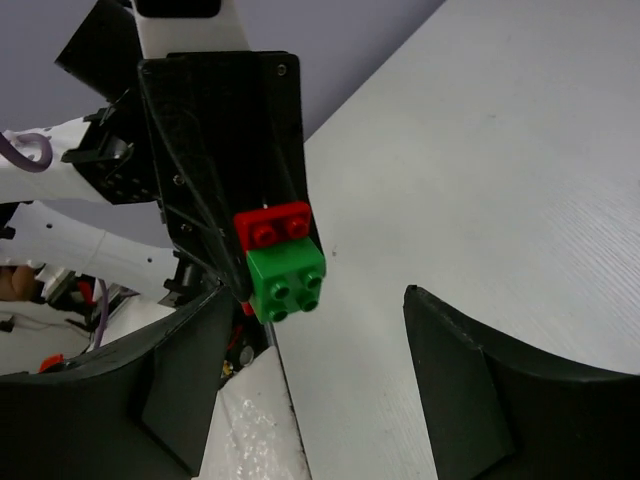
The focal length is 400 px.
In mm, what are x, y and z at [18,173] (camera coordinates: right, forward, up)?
(-251, 329, 55)

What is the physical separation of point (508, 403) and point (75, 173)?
1.137ft

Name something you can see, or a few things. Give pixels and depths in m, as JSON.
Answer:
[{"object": "red lego", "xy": [272, 225], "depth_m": 0.176}]

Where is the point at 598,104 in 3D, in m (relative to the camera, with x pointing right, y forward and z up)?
(0.293, 0.405, 0.139)

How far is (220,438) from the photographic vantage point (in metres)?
0.54

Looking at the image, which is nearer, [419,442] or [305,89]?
[419,442]

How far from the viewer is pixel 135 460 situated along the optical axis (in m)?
0.07

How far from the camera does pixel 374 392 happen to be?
0.42 m

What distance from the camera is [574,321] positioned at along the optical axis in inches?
13.04

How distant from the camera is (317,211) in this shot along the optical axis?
0.64 metres

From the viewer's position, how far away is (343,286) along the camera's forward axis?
0.52 meters

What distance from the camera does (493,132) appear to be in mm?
477

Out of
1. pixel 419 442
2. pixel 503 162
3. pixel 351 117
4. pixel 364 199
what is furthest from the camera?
pixel 351 117

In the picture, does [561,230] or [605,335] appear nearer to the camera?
[605,335]

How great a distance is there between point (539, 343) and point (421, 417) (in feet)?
0.42

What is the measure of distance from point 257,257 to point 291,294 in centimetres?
2.3

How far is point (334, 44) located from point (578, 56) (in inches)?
15.58

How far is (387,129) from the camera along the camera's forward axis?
0.61 meters
